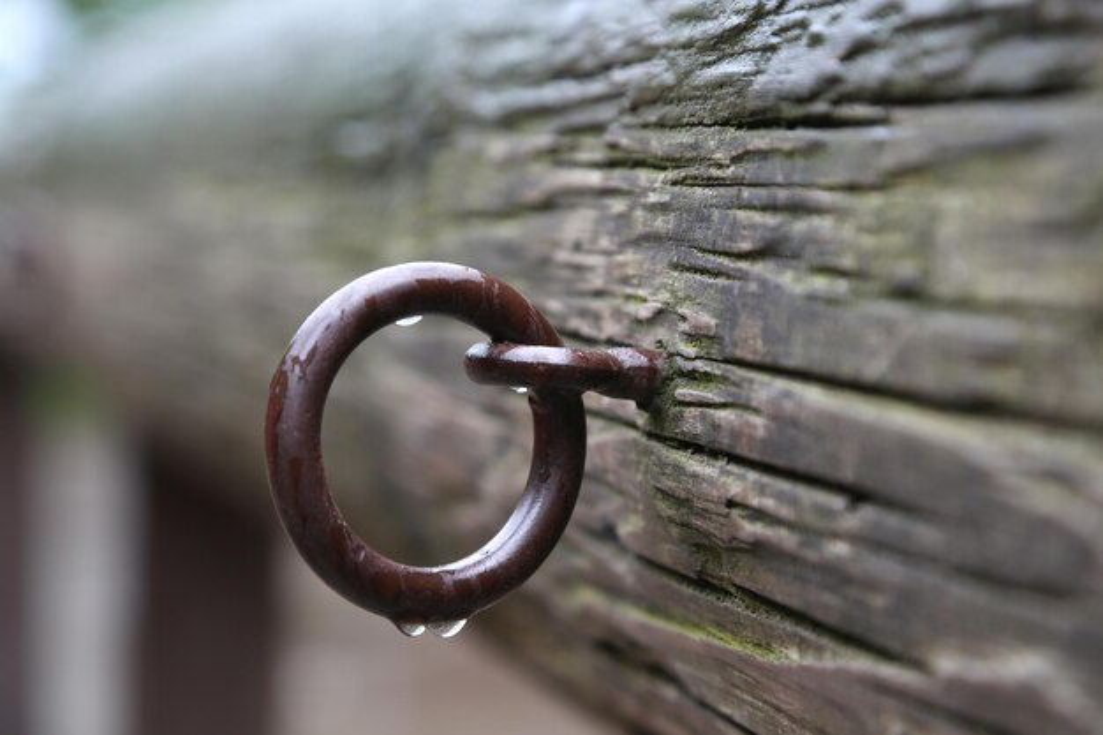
the metal pin anchor @ (483,362) grasp width:
0.047 meters.
the metal pin anchor @ (483,362) range from camera:
0.307 meters.
